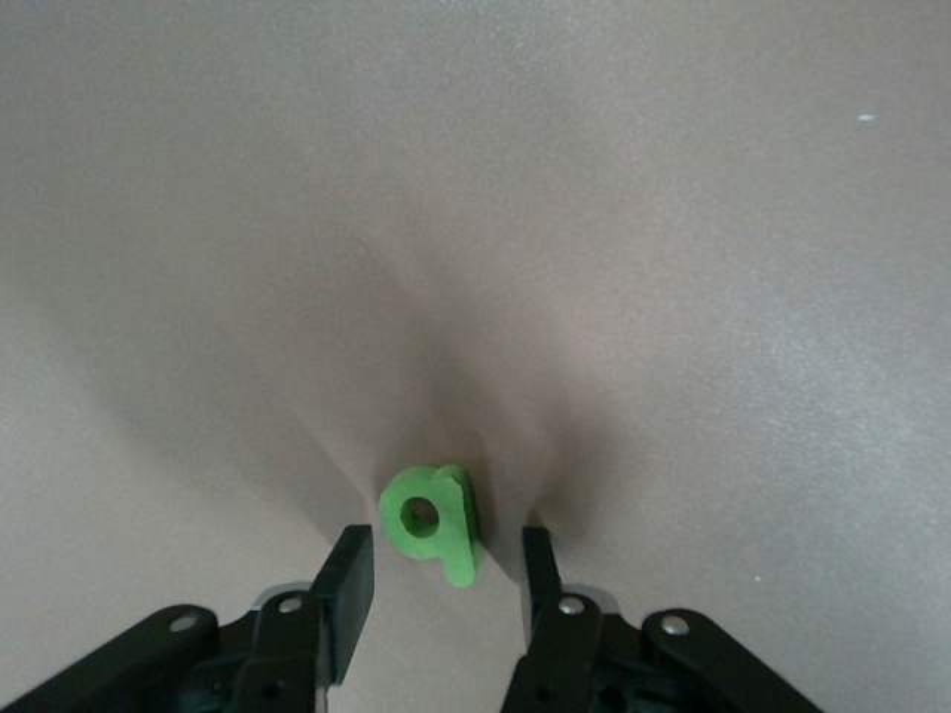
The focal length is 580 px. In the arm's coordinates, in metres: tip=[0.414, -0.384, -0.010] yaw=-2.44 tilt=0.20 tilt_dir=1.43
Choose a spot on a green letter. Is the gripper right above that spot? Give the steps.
Green letter: pixel (433, 520)
Spot straight below the gripper: (444, 580)
Error right in the image ≈ -0.001 m
Error up in the image ≈ 0.022 m
Image right, in the arm's axes = (cos(yaw), sin(yaw)) = (cos(-2.44), sin(-2.44)) = (-0.764, -0.645)
Image up, in the arm's axes = (-sin(yaw), cos(yaw)) = (0.645, -0.764)
Move = error right × image right + error up × image up = -0.001 × (-0.764, -0.645) + 0.022 × (0.645, -0.764) = (0.015, -0.016) m
Target = tip + move = (0.414, -0.384) + (0.015, -0.016) = (0.429, -0.400) m
Length of the move = √(0.015² + (-0.016)²) = 0.022 m
Lined up (within 0.02 m)? 0.022 ≥ 0.02, so no
